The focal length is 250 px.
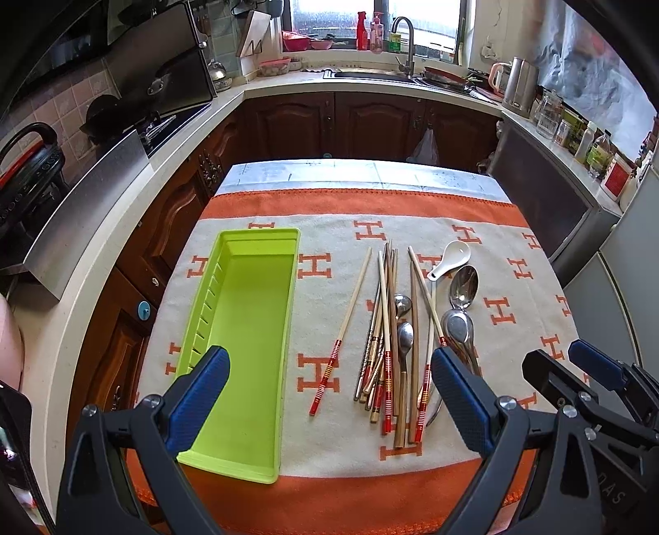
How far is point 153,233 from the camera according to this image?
419 mm

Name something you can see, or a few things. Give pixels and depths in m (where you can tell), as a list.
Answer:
- table (354, 173): 0.506 m
- kettle (519, 87)
- white ceramic spoon (451, 257): 0.353 m
- empty lime-green tray (246, 312): 0.312 m

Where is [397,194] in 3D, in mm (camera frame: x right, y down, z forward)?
(133, -163, 454)

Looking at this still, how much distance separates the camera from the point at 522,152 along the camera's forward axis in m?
0.676

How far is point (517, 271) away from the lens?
1.128 ft

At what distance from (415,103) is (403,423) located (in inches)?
41.32

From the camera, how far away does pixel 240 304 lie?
12.57 inches

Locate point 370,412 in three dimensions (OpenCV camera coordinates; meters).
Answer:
(0.046, 0.143, 0.242)

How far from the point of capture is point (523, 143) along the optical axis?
65.6 cm

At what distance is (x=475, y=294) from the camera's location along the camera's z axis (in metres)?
0.324

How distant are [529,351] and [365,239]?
0.308m

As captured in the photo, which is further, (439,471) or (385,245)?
(385,245)

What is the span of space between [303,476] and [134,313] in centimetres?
39.3

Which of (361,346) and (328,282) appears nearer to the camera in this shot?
(361,346)

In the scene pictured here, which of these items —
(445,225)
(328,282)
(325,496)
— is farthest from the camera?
(445,225)

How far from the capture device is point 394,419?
0.775ft

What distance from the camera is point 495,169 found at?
883 millimetres

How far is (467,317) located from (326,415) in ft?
0.671
